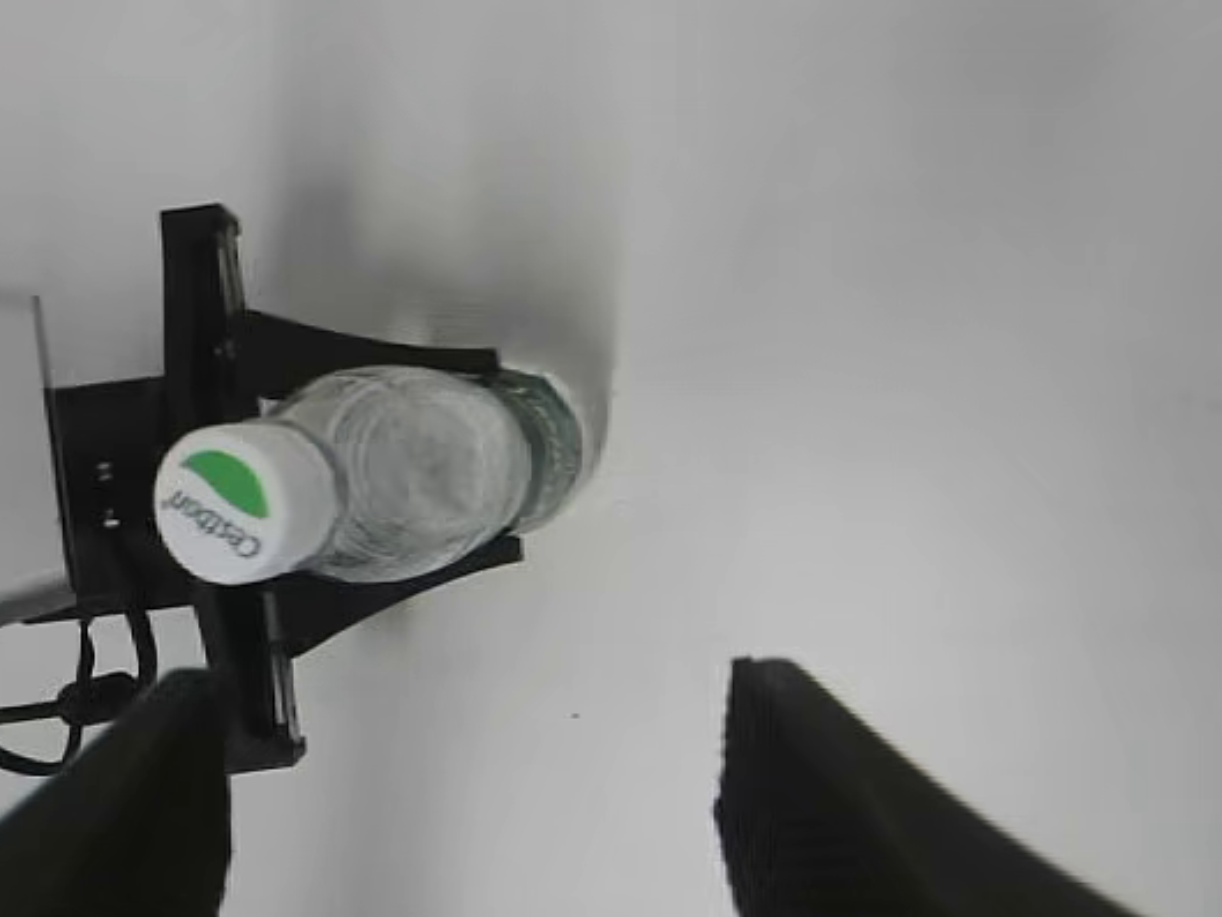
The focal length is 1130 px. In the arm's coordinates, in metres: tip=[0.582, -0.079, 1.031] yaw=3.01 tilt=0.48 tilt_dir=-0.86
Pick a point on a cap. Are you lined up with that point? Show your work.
Cap: at (236, 502)
Going straight down, the gripper lands at: (756, 508)
Gap right in the image ≈ -0.078 m
Gap up in the image ≈ 0.017 m
Image right, in the arm's axes = (cos(yaw), sin(yaw)) = (cos(3.01), sin(3.01)) = (-0.991, 0.131)
Image up, in the arm's axes = (-sin(yaw), cos(yaw)) = (-0.131, -0.991)
Move = gap right * image right + gap up * image up = -0.078 * (-0.991, 0.131) + 0.017 * (-0.131, -0.991) = (0.075, -0.027) m
New position = tip + move = (0.582, -0.079) + (0.075, -0.027) = (0.657, -0.106) m
Distance to move = sqrt(0.075^2 + (-0.027)^2) = 0.080 m
Lined up (within 0.02 m)? 0.080 >= 0.02, so no
